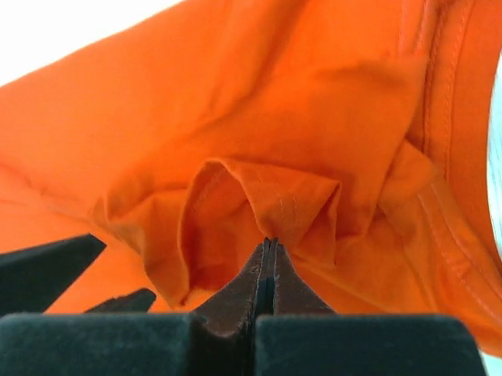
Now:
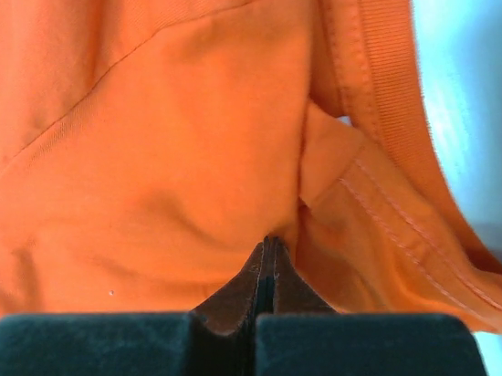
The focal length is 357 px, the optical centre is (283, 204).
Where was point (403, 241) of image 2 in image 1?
[451, 257]
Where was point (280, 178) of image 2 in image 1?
[369, 189]
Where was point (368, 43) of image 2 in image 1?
[455, 109]
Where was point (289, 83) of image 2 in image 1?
[393, 124]
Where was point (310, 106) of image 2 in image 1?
[404, 143]
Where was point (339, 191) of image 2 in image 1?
[411, 207]
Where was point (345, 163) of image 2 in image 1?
[420, 188]
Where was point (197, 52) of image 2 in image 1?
[334, 91]
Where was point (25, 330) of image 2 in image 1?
on the gripper
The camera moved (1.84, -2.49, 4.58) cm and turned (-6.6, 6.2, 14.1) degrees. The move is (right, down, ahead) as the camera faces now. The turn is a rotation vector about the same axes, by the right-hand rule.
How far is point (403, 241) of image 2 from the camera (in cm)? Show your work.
Match in image 1: (451, 257)
Lens distortion: small
Corrected for the turn = (451, 257) rotated by (6.6, -6.2, -14.1) degrees = (408, 179)
Shift in y = 179 - 241 = -62 px
Pixels from centre = 179 - 204 = -25 px
Depth = (focal length · move down - pixels from centre · move ahead) / shift = (357 · (-2.49) - (-25) · 4.58) / (-62) = (-888.93 - (-114.5)) / (-62) = -774.43 / (-62) = 12.5 cm
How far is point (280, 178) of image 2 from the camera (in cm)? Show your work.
Match in image 1: (369, 189)
Lens distortion: small
Corrected for the turn = (369, 189) rotated by (6.6, -6.2, -14.1) degrees = (319, 133)
Shift in y = 133 - 178 = -45 px
Pixels from centre = 133 - 204 = -71 px
Depth = (focal length · move down - pixels from centre · move ahead) / shift = (357 · (-2.49) - (-71) · 4.58) / (-45) = (-888.93 - (-325.18)) / (-45) = -563.75 / (-45) = 12.5 cm
